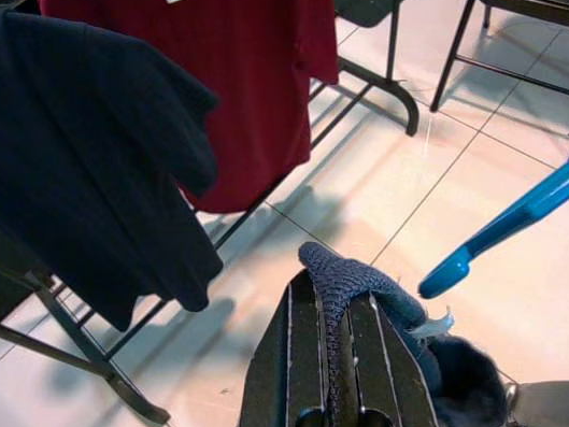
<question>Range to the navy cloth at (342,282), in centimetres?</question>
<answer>Depth: 9.4 centimetres.</answer>
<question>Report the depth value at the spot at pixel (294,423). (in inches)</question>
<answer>The depth is 2.6 inches.</answer>
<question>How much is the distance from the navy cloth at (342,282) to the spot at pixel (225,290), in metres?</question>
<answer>0.969 metres</answer>
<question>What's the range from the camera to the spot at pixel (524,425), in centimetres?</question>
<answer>Close to 61.5 centimetres.</answer>
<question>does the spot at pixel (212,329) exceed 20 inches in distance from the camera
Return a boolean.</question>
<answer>True</answer>
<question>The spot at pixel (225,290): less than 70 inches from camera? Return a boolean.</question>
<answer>True</answer>
